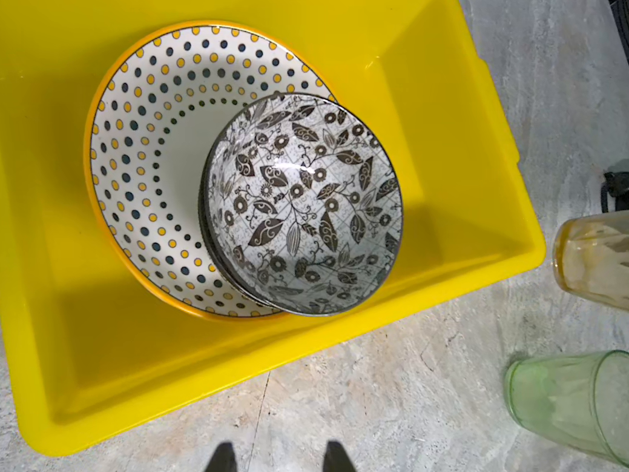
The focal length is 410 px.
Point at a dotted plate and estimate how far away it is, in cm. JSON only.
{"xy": [200, 71], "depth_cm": 31.0}
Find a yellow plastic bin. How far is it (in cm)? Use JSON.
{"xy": [107, 326], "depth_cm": 28.0}
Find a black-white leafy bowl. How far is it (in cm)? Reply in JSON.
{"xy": [301, 205], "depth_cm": 27.2}
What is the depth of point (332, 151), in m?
0.262
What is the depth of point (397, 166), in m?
0.409
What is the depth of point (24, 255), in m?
0.203
